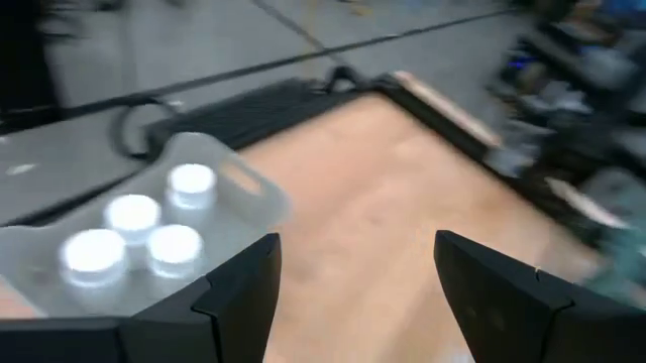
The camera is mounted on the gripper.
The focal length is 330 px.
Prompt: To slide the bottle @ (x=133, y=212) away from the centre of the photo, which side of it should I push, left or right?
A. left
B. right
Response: B

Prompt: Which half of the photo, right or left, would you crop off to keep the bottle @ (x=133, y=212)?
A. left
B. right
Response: B

